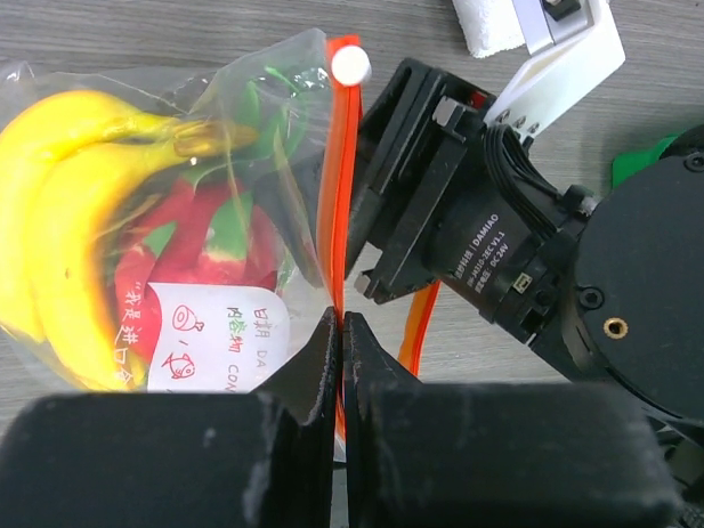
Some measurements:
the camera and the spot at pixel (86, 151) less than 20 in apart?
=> Yes.
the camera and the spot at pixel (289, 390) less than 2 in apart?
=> No.
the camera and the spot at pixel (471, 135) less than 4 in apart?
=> No.
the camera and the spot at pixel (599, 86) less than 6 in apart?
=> No.
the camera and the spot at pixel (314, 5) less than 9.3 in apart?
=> No.
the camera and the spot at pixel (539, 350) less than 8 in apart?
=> Yes.
